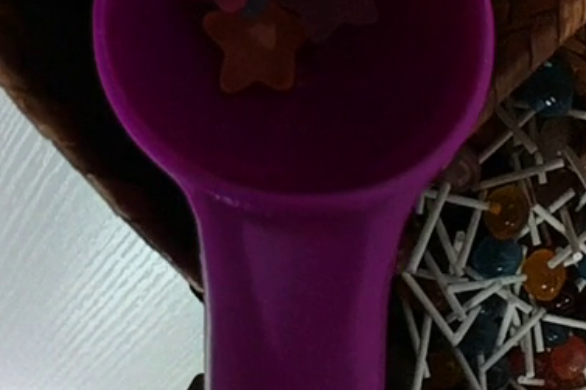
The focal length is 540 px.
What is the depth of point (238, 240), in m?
0.062
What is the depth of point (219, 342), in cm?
6.3
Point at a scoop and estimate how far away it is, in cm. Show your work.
Pixel: (303, 179)
Endpoints: (160, 163), (478, 110)
Apparent size = √((478 − 160)² + (163 − 110)²) = 322 px
Physical size ≈ 4.3 cm
Distance from the camera = focal length × physical size ÷ apparent size = 540 × 4.3 ÷ 322 = 7.2 cm
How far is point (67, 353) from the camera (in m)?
0.178
